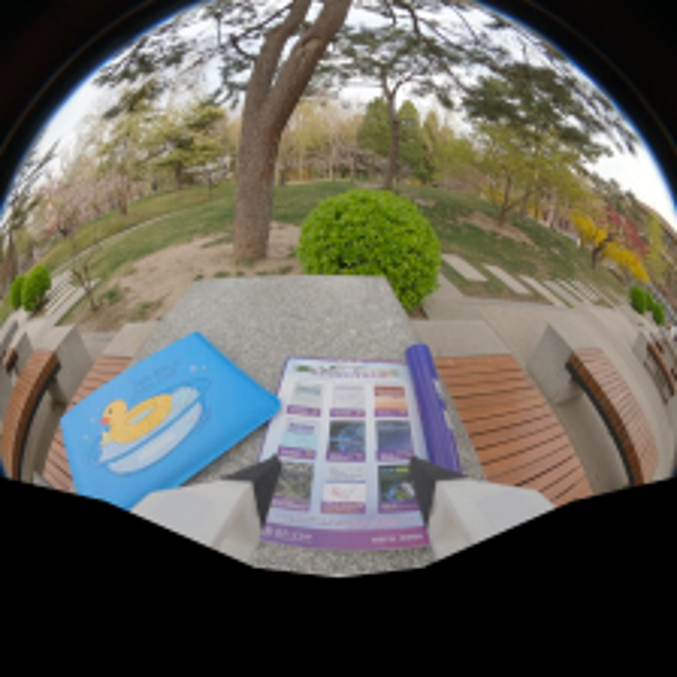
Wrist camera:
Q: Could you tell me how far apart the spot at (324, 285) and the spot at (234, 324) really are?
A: 10.9 in.
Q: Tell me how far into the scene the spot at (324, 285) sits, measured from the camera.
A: 27.5 in.
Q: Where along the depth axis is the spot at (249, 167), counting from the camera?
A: 79.2 in.
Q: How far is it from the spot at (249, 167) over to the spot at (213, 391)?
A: 98.2 in.
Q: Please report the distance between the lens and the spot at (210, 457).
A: 10.0 in.
